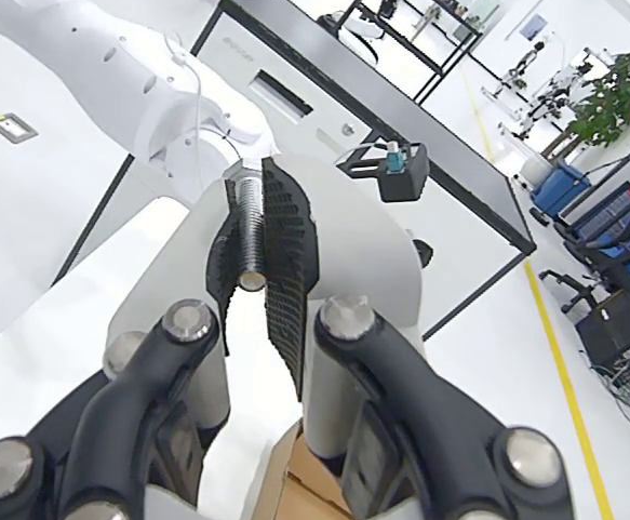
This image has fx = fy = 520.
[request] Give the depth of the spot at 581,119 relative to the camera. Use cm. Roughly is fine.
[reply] 490cm or so.
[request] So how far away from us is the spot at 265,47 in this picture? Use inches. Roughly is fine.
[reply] Around 36in.
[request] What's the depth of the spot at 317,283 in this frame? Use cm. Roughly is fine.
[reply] 10cm.
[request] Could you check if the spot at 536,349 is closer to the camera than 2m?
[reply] No.
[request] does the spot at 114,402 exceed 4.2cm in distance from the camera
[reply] Yes.
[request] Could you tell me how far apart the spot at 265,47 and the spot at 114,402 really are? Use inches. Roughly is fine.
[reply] I get 37in.
